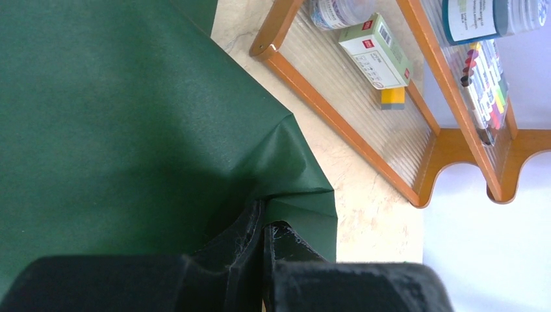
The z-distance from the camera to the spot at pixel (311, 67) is thirty-seven centimetres.
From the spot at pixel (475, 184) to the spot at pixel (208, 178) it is sixty-six centimetres.
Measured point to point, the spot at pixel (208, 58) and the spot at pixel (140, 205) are eight centimetres apart.
